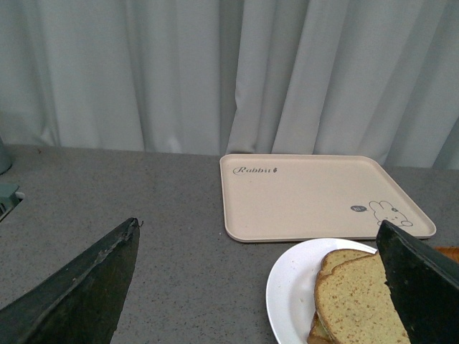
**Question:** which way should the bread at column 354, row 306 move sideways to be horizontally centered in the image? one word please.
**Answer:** left

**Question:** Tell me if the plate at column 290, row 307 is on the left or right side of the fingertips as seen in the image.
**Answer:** right

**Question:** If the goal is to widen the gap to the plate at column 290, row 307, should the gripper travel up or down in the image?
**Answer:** up

